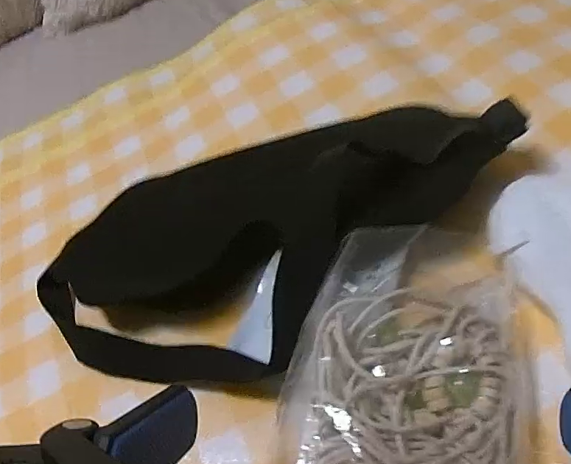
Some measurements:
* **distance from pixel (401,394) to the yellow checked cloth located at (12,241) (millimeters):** 285
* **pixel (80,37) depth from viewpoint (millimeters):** 559
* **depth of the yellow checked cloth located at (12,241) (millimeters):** 340
